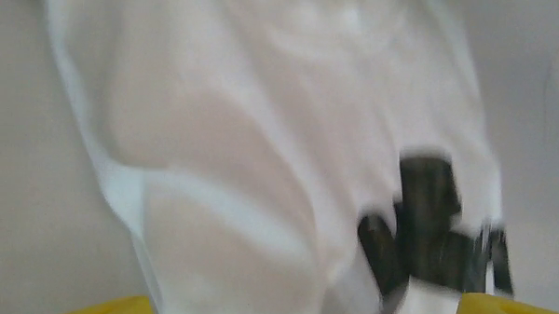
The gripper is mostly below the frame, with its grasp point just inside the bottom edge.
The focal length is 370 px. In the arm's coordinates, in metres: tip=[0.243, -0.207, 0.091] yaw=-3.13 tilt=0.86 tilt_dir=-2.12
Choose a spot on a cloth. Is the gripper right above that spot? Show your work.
Cloth: at (174, 70)
Going straight down, the gripper lands at: (213, 296)
Offset right in the picture ~ -0.023 m
Offset up in the picture ~ 0.101 m
Picture right, in the arm's axes = (cos(yaw), sin(yaw)) = (cos(-3.13), sin(-3.13)) = (-1.000, -0.012)
Picture up, in the arm's axes = (-sin(yaw), cos(yaw)) = (0.012, -1.000)
Move = offset right * picture right + offset up * picture up = -0.023 * (-1.000, -0.012) + 0.101 * (0.012, -1.000) = (0.024, -0.101) m
Target = tip + move = (0.243, -0.207) + (0.024, -0.101) = (0.267, -0.308) m
Distance to move = sqrt(0.024**2 + (-0.101)**2) = 0.104 m
Lined up (within 0.02 m)? 0.104 >= 0.02, so no
